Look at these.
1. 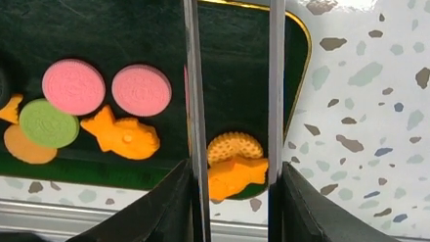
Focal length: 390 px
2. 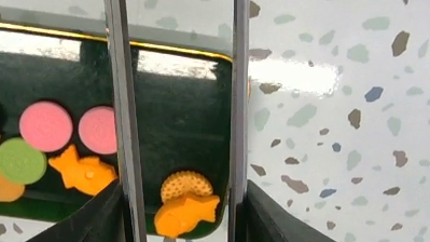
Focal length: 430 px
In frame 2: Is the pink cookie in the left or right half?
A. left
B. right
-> A
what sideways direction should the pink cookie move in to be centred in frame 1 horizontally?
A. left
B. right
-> B
